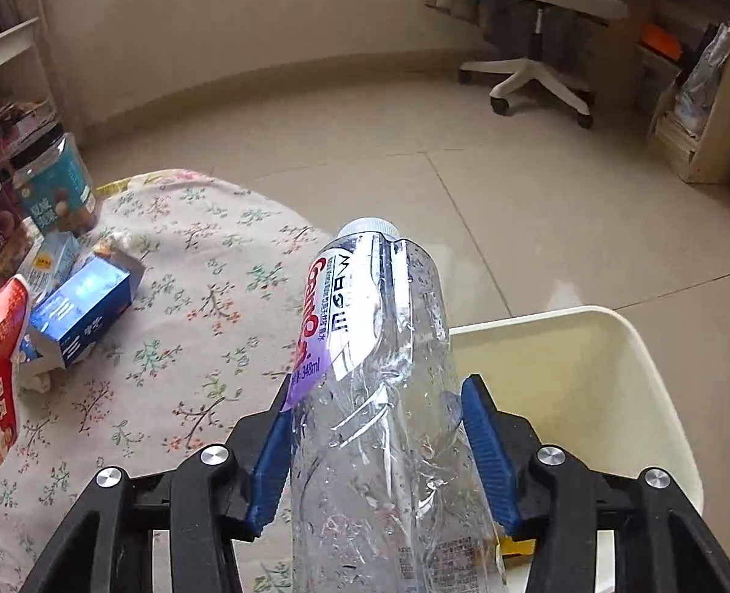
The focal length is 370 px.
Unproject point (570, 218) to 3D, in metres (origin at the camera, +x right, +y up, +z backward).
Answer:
(0.467, 0.178, -0.751)

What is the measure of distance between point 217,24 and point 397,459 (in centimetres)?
165.4

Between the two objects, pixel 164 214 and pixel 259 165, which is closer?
pixel 164 214

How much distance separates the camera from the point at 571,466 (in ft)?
0.224

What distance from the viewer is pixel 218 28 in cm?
114.7

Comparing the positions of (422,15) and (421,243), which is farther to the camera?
(422,15)

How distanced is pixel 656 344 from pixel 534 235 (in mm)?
340

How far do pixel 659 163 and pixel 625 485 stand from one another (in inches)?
53.39

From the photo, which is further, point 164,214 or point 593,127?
point 593,127

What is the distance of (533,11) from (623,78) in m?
0.524

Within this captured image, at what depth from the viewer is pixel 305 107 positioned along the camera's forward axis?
120.6 centimetres

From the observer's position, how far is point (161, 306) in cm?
31.9

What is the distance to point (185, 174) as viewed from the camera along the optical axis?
1.580 ft

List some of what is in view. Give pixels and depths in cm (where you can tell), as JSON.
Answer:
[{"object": "cream bin", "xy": [653, 381], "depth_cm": 22.8}, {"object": "clear water bottle", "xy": [386, 430]}]

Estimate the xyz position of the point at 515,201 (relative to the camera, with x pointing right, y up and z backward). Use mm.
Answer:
(345, 219, -794)

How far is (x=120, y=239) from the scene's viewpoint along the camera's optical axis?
343mm

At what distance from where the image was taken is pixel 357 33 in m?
1.272

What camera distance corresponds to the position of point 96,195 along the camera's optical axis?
1.439 ft
